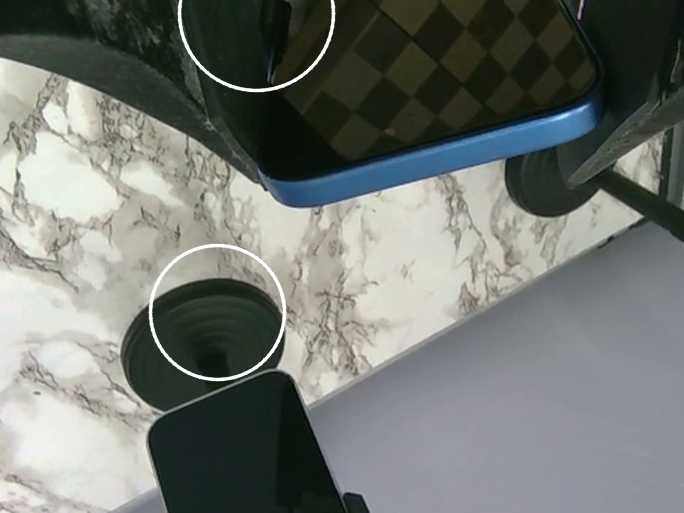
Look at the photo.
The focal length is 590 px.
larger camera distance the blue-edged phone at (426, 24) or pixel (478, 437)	pixel (478, 437)
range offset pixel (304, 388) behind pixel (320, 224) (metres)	0.082
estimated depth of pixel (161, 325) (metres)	0.398
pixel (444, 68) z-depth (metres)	0.115
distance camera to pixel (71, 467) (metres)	0.450
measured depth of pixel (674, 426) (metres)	0.456
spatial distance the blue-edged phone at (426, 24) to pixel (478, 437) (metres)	0.441
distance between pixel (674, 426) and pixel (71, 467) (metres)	0.467
